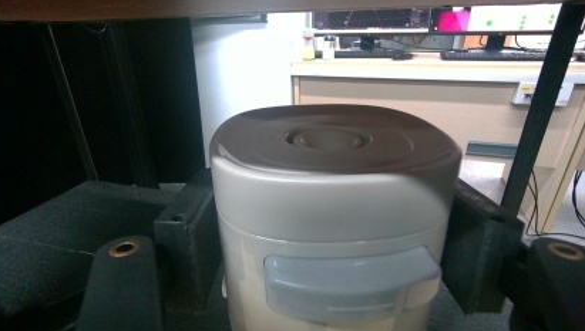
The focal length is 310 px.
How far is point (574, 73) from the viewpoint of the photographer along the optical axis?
44.11 inches

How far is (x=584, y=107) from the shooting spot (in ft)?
3.84

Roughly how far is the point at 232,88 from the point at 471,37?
123.0cm

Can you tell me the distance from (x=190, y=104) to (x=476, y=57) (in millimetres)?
1324

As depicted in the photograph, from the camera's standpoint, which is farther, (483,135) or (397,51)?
(397,51)

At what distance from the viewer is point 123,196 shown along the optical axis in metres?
0.32

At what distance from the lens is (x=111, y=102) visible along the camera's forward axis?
1.44 meters

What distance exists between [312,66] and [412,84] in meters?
0.45

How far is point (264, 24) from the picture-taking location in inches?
56.44

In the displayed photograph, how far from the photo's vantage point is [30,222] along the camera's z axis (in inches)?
10.68

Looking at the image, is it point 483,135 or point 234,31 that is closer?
point 483,135

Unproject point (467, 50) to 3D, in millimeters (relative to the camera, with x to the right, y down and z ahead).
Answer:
(857, -565, 1502)

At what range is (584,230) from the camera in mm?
1317

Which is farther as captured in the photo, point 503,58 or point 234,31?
point 234,31

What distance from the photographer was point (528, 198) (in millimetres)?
1347

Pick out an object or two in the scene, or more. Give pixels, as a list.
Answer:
- white lidded canister (333, 223)

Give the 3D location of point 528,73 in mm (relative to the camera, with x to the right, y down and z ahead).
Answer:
(899, -352, 1164)

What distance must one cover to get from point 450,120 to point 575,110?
435mm
